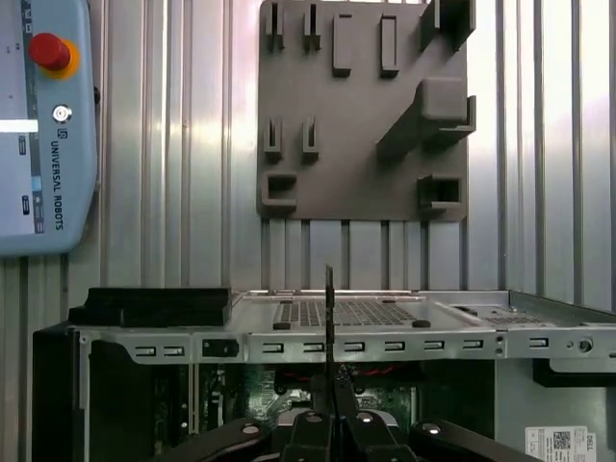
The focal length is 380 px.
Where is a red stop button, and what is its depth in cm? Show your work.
Pixel: (48, 50)
Edge pixels: (42, 66), (57, 36)
Size in the image = sqrt((57 - 42)^2 + (66 - 36)^2) = 34 px
Actual size: about 2.9 cm
Distance = focal length * actual size / size in the image = 380 * 2.9 / 34 = 32.4 cm
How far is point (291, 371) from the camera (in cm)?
22.1
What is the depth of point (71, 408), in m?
0.205
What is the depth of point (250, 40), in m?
0.380
